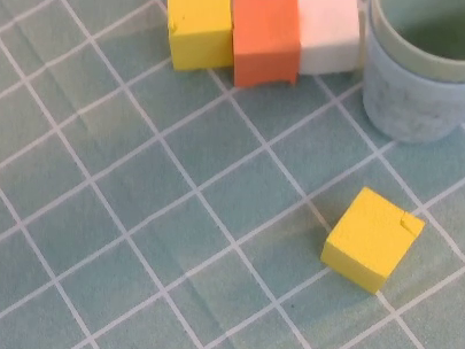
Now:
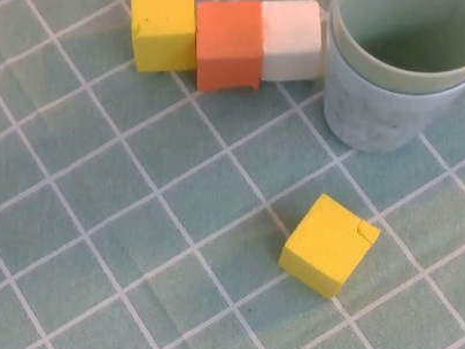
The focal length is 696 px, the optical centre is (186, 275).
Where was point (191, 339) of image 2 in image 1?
[234, 336]
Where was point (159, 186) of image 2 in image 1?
[198, 184]
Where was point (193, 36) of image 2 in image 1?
[229, 32]
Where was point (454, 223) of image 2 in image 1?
out of view
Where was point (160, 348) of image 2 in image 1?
[203, 345]
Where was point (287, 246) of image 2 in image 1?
[329, 241]
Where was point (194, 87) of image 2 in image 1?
[231, 84]
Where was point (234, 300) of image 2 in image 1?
[277, 296]
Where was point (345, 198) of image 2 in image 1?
[387, 190]
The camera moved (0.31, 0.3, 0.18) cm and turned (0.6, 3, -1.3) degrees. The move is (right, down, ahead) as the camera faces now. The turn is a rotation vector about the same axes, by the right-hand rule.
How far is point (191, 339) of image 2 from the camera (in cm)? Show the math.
Same point in image 1: (234, 336)
Lens distortion: small
Corrected for the turn = (234, 336) rotated by (-0.6, -3, 1.3) degrees = (196, 344)
Shift in x = 196 - 191 = 5 px, too small to triangulate
Depth ≈ 37.5 cm
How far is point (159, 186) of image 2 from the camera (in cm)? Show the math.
Same point in image 1: (198, 184)
Lens distortion: small
Corrected for the turn = (198, 184) rotated by (-0.6, -3, 1.3) degrees = (164, 191)
Shift in x = 164 - 159 = 5 px, too small to triangulate
Depth ≈ 40.0 cm
